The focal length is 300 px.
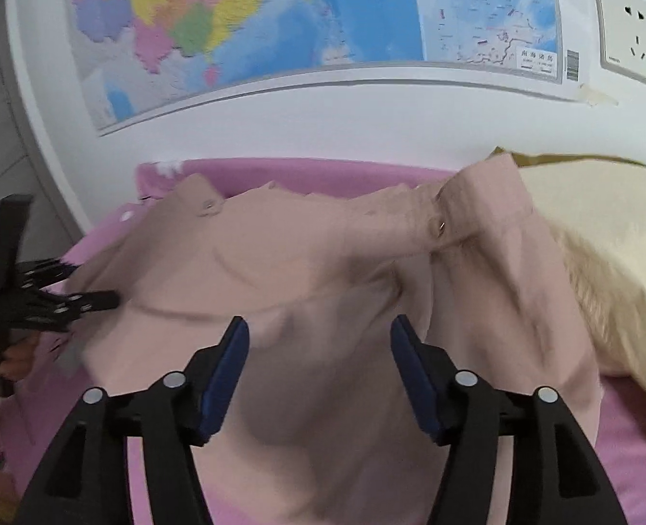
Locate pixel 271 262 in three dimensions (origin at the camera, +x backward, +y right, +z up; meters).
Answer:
(-0.238, -0.042, 0.000)

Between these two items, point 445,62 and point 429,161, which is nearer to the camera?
point 445,62

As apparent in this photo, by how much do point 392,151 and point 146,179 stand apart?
1.651ft

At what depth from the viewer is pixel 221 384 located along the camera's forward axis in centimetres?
7.9

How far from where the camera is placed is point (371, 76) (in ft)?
0.813

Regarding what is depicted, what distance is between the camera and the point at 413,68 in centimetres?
22.4

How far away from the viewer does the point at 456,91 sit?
0.221 m

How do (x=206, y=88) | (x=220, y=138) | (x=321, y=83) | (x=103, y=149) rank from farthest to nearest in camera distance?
(x=103, y=149) > (x=220, y=138) > (x=206, y=88) > (x=321, y=83)

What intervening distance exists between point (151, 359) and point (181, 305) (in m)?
0.057

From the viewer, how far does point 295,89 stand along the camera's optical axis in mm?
296

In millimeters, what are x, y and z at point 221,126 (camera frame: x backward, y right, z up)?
(-384, -149, 198)

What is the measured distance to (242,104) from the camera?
0.341 meters

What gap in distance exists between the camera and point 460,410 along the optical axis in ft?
0.216

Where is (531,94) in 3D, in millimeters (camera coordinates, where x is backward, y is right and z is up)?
(-183, 189, 147)

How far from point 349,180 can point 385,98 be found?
104mm

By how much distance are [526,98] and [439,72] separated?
0.087 m

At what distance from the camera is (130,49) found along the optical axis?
33.9cm

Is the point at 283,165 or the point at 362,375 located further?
the point at 283,165

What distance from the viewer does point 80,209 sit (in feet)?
3.524

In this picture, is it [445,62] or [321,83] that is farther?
[321,83]

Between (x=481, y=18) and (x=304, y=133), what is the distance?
0.243 metres

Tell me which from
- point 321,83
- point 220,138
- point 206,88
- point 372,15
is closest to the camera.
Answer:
point 372,15

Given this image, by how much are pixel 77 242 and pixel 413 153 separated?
153.0 centimetres
